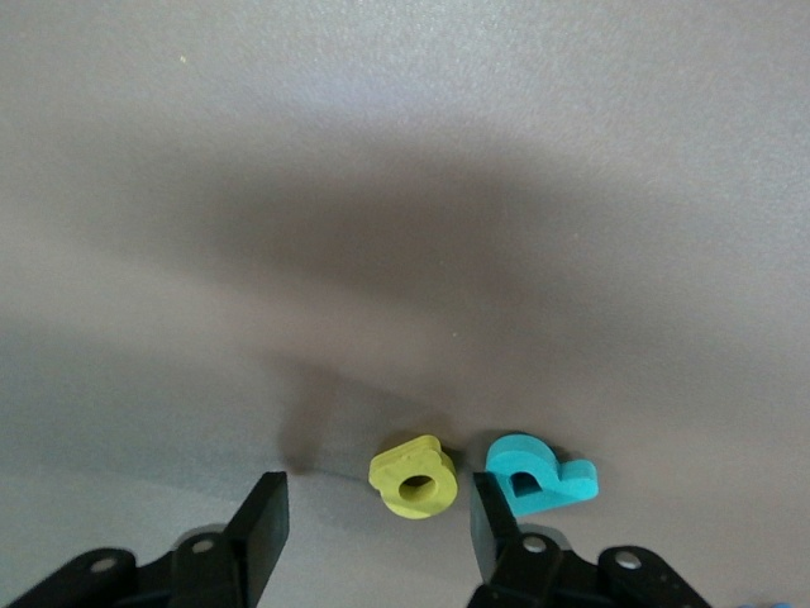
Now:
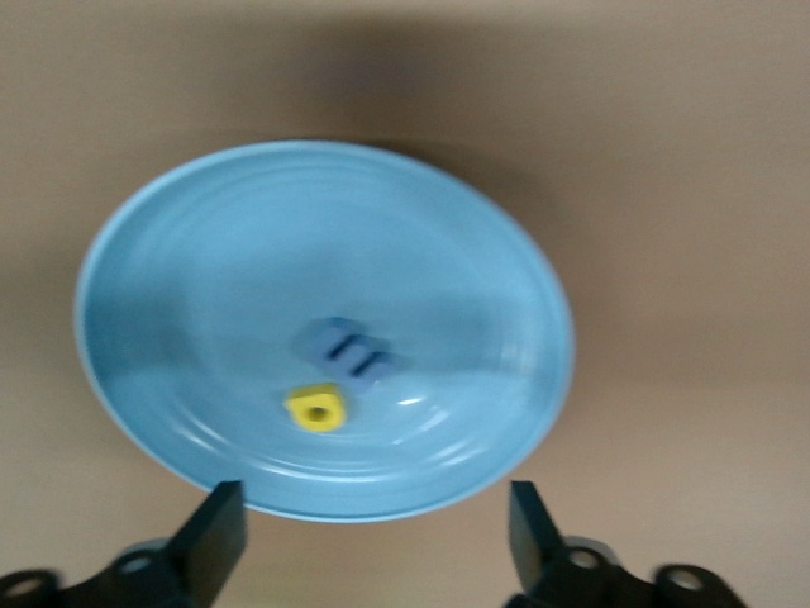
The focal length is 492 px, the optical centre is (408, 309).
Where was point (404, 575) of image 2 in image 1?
out of view
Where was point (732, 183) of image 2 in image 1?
out of view
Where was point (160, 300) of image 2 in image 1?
out of view
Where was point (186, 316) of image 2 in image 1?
out of view
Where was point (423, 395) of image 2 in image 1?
out of view
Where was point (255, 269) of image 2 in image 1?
out of view
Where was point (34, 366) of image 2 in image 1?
out of view
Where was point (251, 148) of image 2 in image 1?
out of view
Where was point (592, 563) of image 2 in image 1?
on the gripper
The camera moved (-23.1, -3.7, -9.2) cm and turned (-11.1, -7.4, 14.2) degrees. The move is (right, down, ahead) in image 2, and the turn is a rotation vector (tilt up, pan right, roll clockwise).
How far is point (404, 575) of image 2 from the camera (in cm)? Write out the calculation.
In image 1: out of view, so can't triangulate
Depth by eye ≈ 33.2 cm
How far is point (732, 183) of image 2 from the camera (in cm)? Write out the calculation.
In image 1: out of view, so can't triangulate
Depth by eye ≈ 18.5 cm
